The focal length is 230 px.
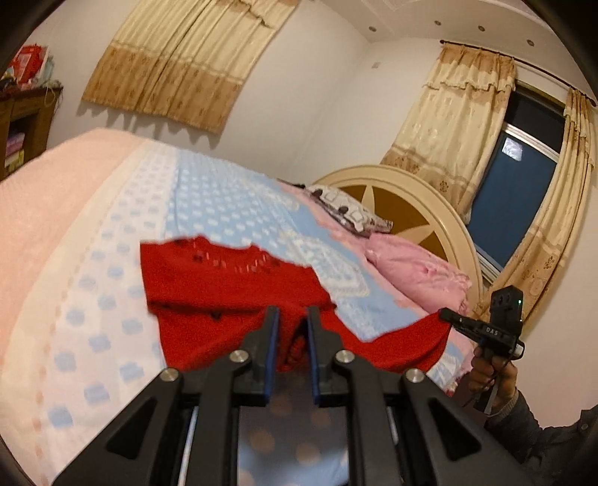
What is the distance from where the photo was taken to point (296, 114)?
7.300ft

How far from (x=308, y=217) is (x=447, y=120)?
3.978 feet

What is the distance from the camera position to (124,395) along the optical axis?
151 mm

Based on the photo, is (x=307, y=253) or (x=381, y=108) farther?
(x=381, y=108)

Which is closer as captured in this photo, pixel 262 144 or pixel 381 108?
pixel 381 108

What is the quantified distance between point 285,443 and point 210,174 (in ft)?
3.19

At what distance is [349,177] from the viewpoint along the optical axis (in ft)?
5.71

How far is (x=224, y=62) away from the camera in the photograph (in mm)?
1536

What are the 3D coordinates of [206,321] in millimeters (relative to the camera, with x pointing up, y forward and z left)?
(-97, 296, 122)

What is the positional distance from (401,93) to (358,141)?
0.64 m

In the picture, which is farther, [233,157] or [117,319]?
[233,157]

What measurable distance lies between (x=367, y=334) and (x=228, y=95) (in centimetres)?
226.9

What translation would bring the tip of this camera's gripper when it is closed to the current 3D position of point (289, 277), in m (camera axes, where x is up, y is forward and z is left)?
(-0.021, 0.375, 0.007)

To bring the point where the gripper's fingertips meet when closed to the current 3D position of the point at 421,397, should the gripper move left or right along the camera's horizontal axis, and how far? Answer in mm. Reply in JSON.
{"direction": "right", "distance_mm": 38}

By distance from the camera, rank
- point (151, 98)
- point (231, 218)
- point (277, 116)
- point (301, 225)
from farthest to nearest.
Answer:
point (277, 116), point (151, 98), point (301, 225), point (231, 218)

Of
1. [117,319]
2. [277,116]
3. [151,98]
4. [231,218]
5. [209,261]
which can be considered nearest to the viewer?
[117,319]

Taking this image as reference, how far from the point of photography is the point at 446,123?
1094 millimetres

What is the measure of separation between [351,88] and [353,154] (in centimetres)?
94.0

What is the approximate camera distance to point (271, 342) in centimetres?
8.1

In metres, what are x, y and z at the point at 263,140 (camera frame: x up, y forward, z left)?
(1.220, 2.248, 0.320)

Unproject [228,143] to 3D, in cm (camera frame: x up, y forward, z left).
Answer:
(113.1, 210.8, 66.6)

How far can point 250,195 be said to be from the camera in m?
0.92

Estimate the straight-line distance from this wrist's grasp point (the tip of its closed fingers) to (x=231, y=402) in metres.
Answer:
0.08

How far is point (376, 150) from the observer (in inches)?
65.83

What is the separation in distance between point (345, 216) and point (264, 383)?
1.27 m

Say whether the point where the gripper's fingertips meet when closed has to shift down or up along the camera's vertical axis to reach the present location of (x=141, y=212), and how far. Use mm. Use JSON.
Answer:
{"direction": "up", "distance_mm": 126}

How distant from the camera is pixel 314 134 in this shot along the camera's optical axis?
2397 mm
